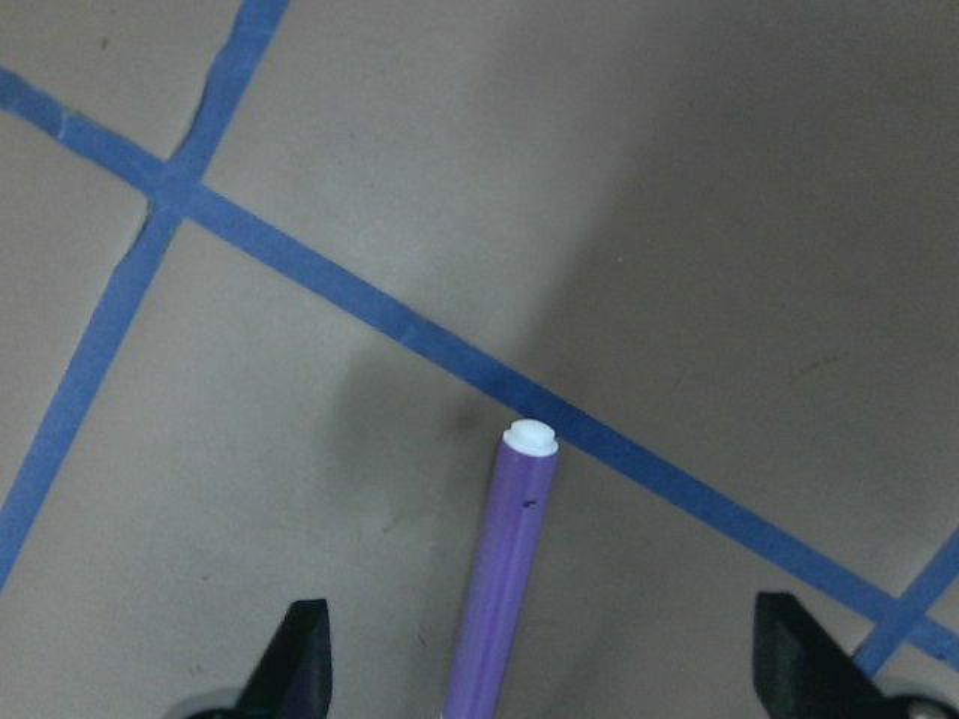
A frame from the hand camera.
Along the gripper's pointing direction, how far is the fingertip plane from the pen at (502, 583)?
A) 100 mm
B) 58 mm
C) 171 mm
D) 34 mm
D) 34 mm
